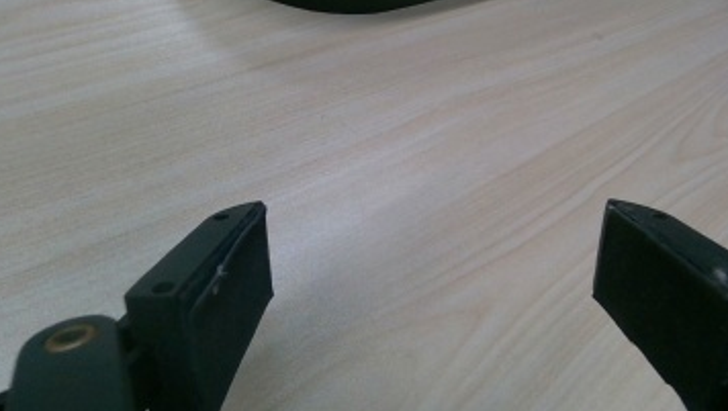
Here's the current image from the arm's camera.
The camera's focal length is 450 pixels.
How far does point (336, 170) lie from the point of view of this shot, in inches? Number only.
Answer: 6.3
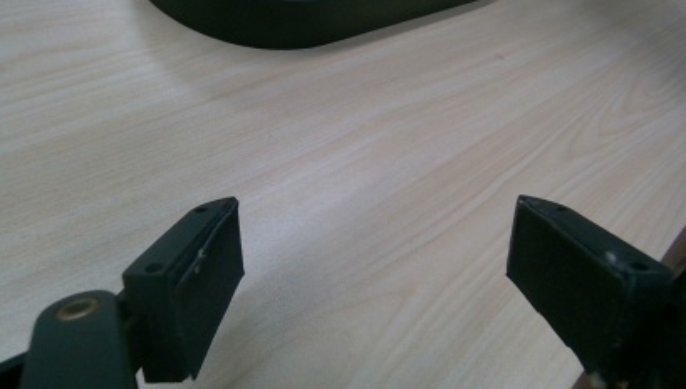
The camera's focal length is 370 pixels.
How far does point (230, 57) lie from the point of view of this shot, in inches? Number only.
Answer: 7.2
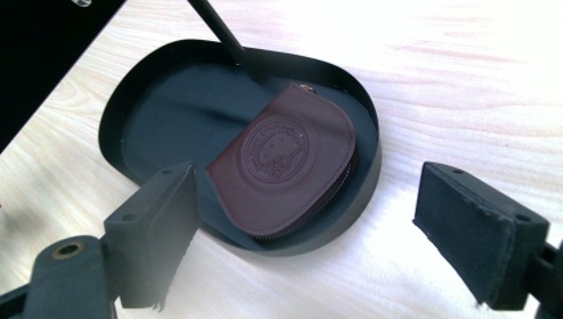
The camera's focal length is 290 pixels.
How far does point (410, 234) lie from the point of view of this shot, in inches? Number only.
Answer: 7.0
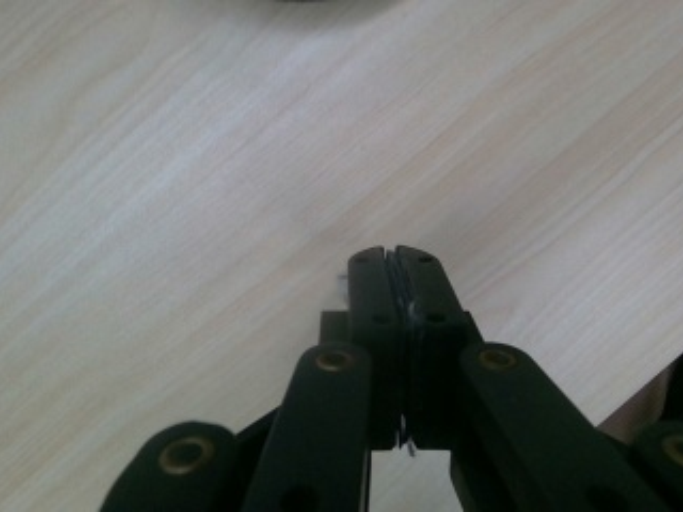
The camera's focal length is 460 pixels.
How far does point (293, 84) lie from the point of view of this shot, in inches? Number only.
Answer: 6.9
